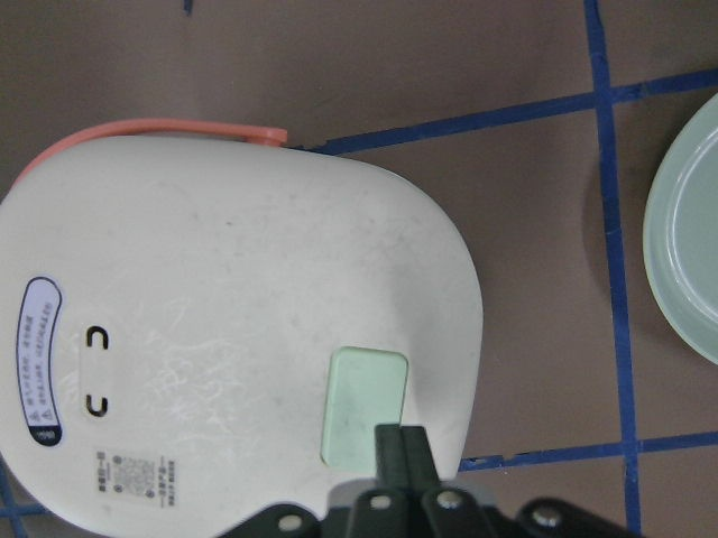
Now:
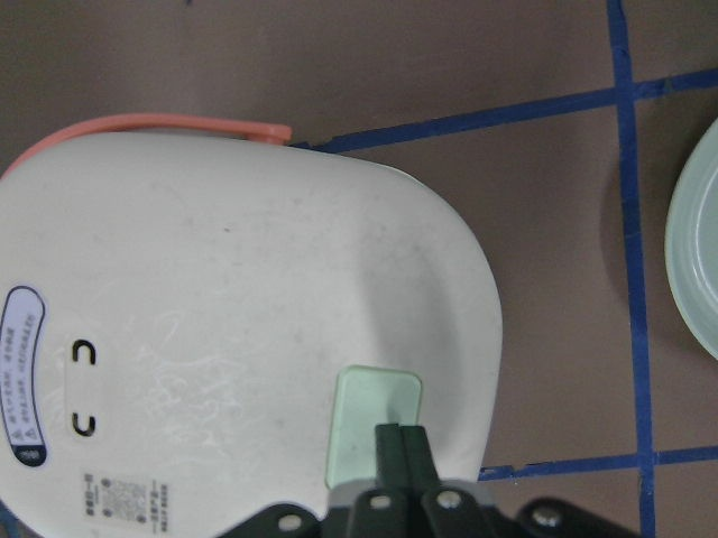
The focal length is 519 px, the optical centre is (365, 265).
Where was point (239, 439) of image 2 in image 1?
[241, 417]
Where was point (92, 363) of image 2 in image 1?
[105, 348]
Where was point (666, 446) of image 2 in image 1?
[649, 434]
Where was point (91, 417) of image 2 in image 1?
[104, 398]
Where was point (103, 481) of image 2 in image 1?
[115, 458]
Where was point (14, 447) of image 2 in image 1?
[31, 428]
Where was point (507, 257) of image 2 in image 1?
[494, 253]
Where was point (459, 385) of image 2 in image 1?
[442, 364]
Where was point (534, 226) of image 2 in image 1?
[519, 224]
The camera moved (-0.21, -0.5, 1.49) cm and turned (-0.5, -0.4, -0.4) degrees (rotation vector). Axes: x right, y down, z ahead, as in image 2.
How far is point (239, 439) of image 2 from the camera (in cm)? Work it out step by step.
Same point in image 1: (241, 417)
Lens distortion: small
Corrected for the turn = (241, 417) rotated by (0.5, 0.4, 0.4) degrees = (244, 411)
Parallax in y = 411 - 439 = -28 px
Pixels from centre = 411 - 265 = 146 px
Depth = (focal length * move down - pixels from centre * move ahead) / parallax = (519 * (-0.5) - 146 * 1.49) / (-28) = (-259.5 - 217.54) / (-28) = -477.04 / (-28) = 17.0 cm
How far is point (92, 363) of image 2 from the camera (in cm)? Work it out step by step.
Same point in image 1: (105, 348)
Lens distortion: small
Corrected for the turn = (105, 348) rotated by (0.5, 0.4, 0.4) degrees = (109, 341)
Parallax in y = 341 - 363 = -22 px
Pixels from centre = 341 - 265 = 76 px
Depth = (focal length * move down - pixels from centre * move ahead) / parallax = (519 * (-0.5) - 76 * 1.49) / (-22) = (-259.5 - 113.24) / (-22) = -372.74 / (-22) = 16.9 cm
